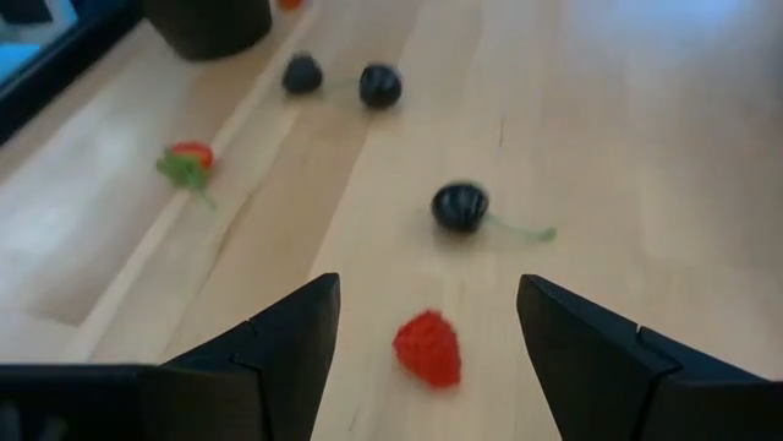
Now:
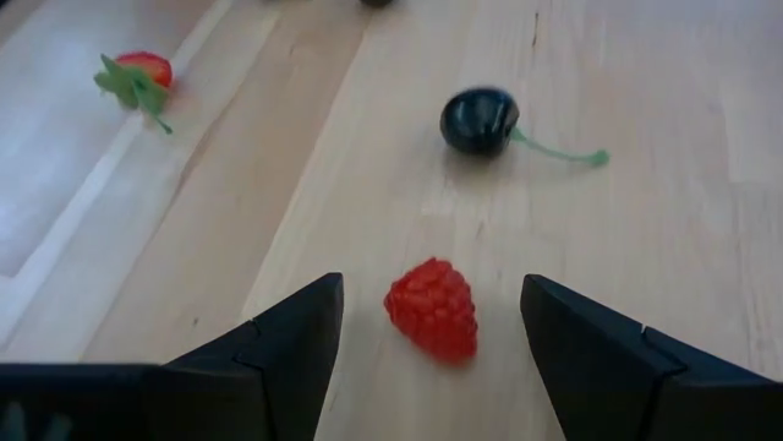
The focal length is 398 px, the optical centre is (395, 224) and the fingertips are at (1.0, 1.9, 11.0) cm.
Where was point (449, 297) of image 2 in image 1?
[441, 337]
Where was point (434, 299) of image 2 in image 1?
[430, 340]
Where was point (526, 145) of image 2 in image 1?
[495, 223]
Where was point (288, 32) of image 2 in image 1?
[307, 127]
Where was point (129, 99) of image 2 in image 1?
[179, 180]
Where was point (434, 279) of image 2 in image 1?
[430, 325]
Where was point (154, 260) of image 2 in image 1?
[201, 312]
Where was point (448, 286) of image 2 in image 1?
[440, 329]
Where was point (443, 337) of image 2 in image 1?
[438, 369]
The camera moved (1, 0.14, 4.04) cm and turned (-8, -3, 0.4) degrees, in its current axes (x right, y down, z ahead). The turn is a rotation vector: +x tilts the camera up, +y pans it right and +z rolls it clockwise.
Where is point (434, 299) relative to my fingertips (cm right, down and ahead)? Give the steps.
Match in image 1: (430, 340)
Lens distortion: small
Corrected for the turn = (430, 340) rotated by (8, 3, -0.4) degrees = (450, 282)
Parallax in y = 282 − 299 = -17 px
Pixels from centre = 282 − 224 = 58 px
Depth = (focal length × move down − pixels from centre × move ahead) / parallax = (398 × 0.14 − 58 × 4.04) / (-17) = (55.72 − 234.32) / (-17) = -178.6 / (-17) = 10.5 cm
Right of the camera = (x − centre x) × depth / focal length = (434 − 395) × 10.5 / 398 = 1.0 cm
Down from the camera = (y − centre y) × depth / focal length = (299 − 224) × 10.5 / 398 = 2.0 cm
Offset = (right, down, depth) − fingertips = (1.0, 2.0, 10.5) − (1.0, 1.9, 11.0) = (0.0, 0.1, -0.5) cm
Is that point where the fingertips would close? yes
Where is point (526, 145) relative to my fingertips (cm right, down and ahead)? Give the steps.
Match in image 1: (495, 223)
Lens distortion: small
Corrected for the turn = (495, 223) rotated by (8, 3, -0.4) degrees = (518, 166)
Parallax in y = 166 − 145 = 21 px
Pixels from centre = 166 − 224 = -58 px
Depth = (focal length × move down − pixels from centre × move ahead) / parallax = (398 × 0.14 − (-58) × 4.04) / 21 = (55.72 − (-234.32)) / 21 = 290.04 / 21 = 13.8 cm
Right of the camera = (x − centre x) × depth / focal length = (526 − 395) × 13.8 / 398 = 4.5 cm
Down from the camera = (y − centre y) × depth / focal length = (145 − 224) × 13.8 / 398 = -2.7 cm
Offset = (right, down, depth) − fingertips = (4.5, -2.7, 13.8) − (1.0, 1.9, 11.0) = (3.5, -4.6, 2.8) cm
Is that point where the fingertips would close? no
